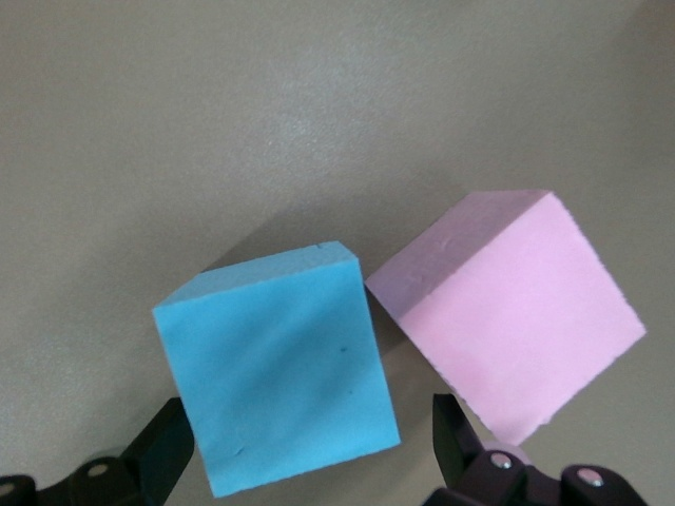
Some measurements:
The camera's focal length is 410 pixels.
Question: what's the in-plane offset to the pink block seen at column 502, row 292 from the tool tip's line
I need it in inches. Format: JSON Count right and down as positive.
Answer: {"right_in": 2.2, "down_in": -2.1}

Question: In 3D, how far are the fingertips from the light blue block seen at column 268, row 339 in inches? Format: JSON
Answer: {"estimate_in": 2.5}

